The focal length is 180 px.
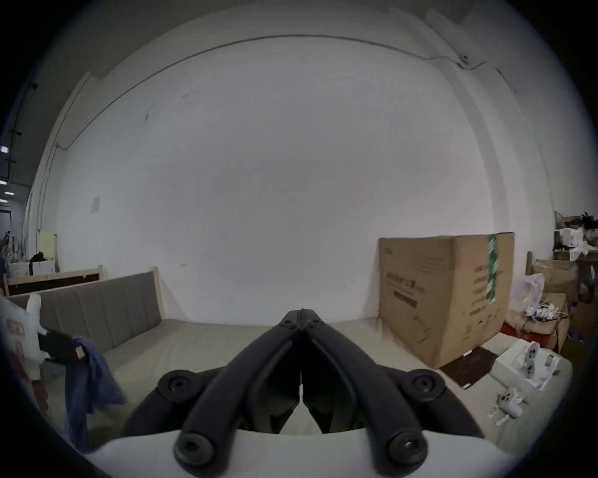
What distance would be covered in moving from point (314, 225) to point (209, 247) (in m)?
0.665

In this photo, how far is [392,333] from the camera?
0.765 metres

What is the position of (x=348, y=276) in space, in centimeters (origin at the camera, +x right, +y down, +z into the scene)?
(29.6, 22.6, 102.8)

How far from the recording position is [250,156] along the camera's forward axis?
3.364 feet

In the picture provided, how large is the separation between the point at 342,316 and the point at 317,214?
2.150 feet

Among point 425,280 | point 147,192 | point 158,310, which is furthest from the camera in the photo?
point 147,192

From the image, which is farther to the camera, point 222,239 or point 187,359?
point 222,239

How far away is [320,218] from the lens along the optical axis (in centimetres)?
102.8

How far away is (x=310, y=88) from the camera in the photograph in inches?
40.25

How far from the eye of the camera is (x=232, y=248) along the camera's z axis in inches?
40.23

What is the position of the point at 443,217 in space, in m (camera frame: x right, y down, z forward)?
(1.076, -0.167, 1.031)

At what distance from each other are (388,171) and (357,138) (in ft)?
0.991

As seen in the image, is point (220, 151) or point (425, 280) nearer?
point (425, 280)

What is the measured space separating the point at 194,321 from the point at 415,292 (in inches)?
52.40

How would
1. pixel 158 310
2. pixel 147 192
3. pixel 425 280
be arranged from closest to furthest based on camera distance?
1. pixel 425 280
2. pixel 158 310
3. pixel 147 192

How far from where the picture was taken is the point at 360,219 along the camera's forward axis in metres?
1.029

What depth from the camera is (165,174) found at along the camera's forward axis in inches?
40.30

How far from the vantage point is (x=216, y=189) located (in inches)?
40.31

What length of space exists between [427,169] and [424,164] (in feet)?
0.136

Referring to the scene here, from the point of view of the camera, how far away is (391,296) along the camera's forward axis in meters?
0.862

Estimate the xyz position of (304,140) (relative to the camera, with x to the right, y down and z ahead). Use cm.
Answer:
(3.7, -63.4, 102.6)

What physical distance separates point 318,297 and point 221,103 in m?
1.583
